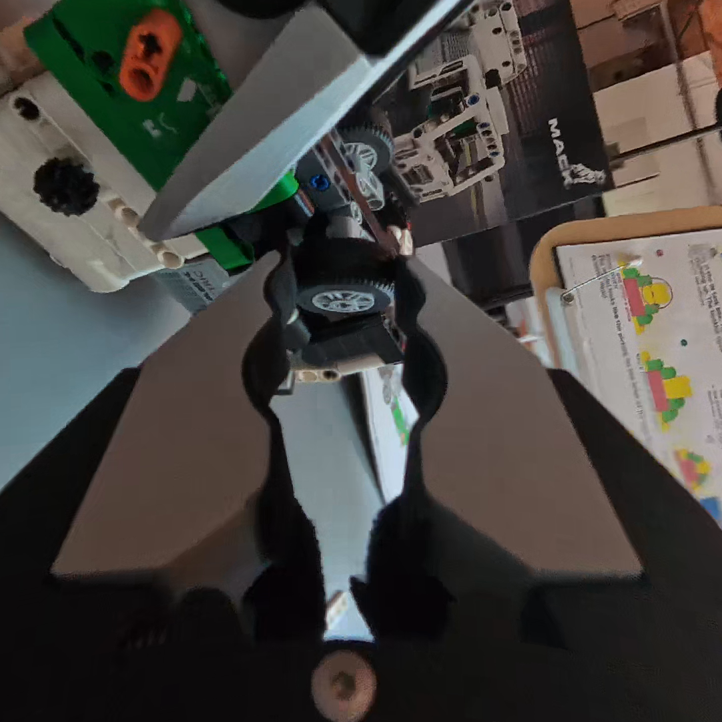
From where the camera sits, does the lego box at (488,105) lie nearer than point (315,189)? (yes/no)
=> no
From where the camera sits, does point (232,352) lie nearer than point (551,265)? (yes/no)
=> yes
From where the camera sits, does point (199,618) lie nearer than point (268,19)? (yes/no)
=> yes
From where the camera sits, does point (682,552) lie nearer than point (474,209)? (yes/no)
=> yes
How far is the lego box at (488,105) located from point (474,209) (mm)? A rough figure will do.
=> 85 millimetres
